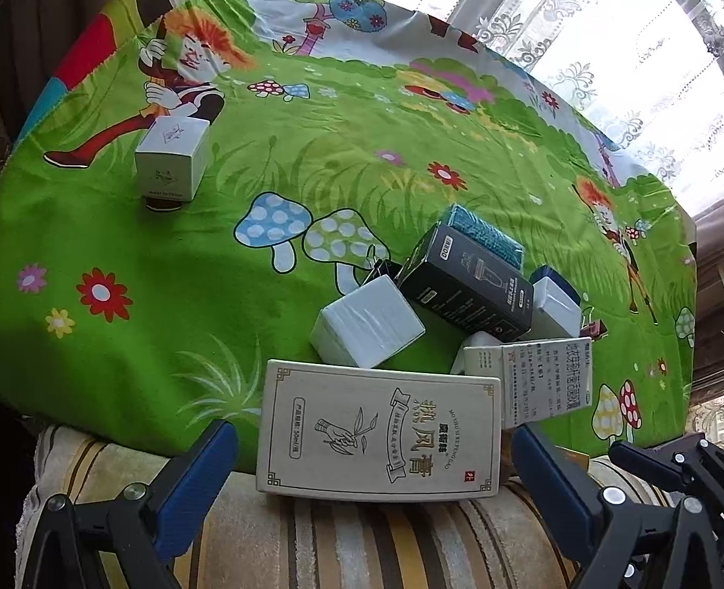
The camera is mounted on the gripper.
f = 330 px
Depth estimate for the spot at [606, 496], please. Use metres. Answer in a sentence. The spot at [606, 496] is at a depth of 0.056 metres.
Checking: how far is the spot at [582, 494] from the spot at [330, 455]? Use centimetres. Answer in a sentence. The spot at [582, 494] and the spot at [330, 455] are 8.5 centimetres apart.
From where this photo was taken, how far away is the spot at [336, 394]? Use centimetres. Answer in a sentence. The distance from the camera to the spot at [336, 394] is 11.7 centimetres.
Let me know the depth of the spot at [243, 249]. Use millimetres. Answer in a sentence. The spot at [243, 249] sits 191 millimetres from the camera.
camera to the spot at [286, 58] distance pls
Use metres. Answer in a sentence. The depth of the spot at [286, 58] is 0.321 metres.
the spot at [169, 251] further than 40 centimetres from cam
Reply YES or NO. NO.
